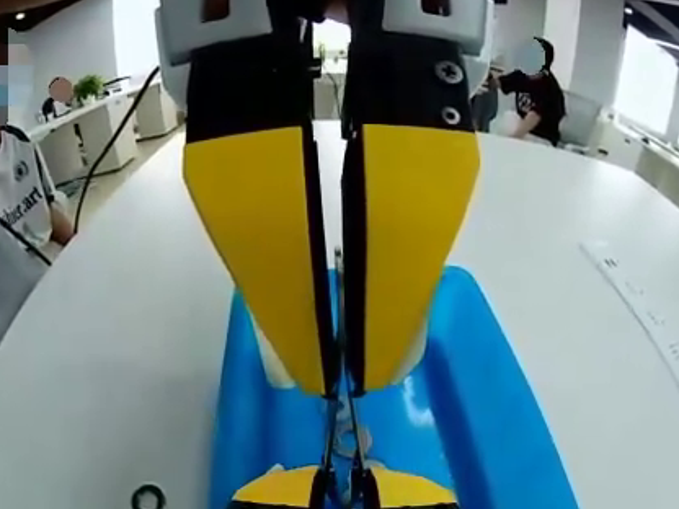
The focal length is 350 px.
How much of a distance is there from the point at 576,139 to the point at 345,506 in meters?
2.377

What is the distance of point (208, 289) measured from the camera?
0.787ft

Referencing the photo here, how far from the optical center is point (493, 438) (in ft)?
0.411

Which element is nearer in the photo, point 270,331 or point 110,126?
point 270,331

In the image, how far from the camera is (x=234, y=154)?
0.052 m

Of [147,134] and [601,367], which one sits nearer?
[601,367]

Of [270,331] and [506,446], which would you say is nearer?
[270,331]

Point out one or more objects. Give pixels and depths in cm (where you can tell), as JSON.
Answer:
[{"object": "container", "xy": [492, 455], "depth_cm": 12.4}, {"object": "tweezers", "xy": [356, 428]}]

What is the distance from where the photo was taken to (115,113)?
2.570 meters

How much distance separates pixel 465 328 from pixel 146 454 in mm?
179

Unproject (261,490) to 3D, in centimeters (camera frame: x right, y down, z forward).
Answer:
(-2.2, 6.3, 7.6)

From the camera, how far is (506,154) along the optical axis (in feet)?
1.839

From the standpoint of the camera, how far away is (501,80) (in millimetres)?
1694

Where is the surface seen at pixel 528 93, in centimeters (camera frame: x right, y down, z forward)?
(107.4, -99.6, 165.5)

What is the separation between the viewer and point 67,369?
171 mm

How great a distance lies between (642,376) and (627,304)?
0.298 feet

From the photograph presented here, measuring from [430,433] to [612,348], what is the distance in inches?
6.83

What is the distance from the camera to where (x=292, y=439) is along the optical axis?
5.71 inches
